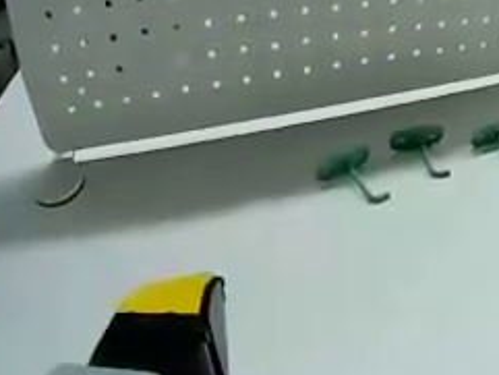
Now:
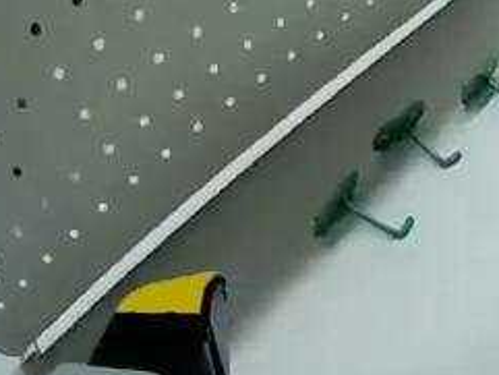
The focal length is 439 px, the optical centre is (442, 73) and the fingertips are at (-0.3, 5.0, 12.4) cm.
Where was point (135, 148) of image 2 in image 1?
[200, 68]
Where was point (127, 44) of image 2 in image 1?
[224, 0]
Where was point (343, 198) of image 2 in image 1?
[349, 163]
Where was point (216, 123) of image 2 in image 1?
[262, 84]
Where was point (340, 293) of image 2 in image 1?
[312, 217]
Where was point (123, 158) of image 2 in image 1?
[188, 70]
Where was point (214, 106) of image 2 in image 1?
[265, 71]
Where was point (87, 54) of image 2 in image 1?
out of view
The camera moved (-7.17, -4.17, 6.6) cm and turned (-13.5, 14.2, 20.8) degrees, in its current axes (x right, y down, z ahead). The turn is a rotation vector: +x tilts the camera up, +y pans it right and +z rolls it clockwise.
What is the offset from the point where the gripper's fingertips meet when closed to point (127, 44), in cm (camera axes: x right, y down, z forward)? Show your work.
In image 1: (224, 0)
Lens distortion: too large to triangulate
Estimated depth ≈ 17.8 cm
Right of the camera ≈ -15.8 cm
Down from the camera ≈ -1.4 cm
From the fingertips = (right, down, depth) − fingertips = (-15.8, -1.4, 17.8) − (-0.3, 5.0, 12.4) = (-15.5, -6.4, 5.4) cm
Between the fingers? no
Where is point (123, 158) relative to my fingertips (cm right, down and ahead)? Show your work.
In image 1: (188, 70)
Lens distortion: too large to triangulate
Estimated depth ≈ 18.9 cm
Right of the camera ≈ -17.4 cm
Down from the camera ≈ 4.6 cm
From the fingertips = (right, down, depth) − fingertips = (-17.4, 4.6, 18.9) − (-0.3, 5.0, 12.4) = (-17.1, -0.4, 6.5) cm
Between the fingers? no
